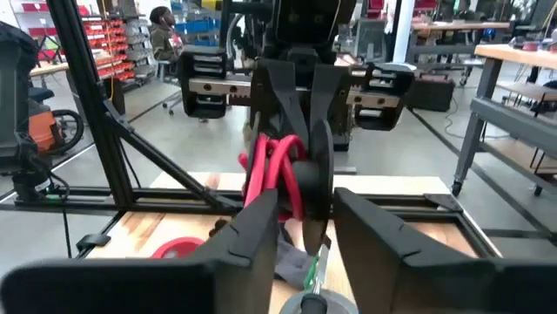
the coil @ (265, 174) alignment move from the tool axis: left: 1.6 centimetres and up: 0.4 centimetres
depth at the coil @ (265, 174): 12.4 centimetres
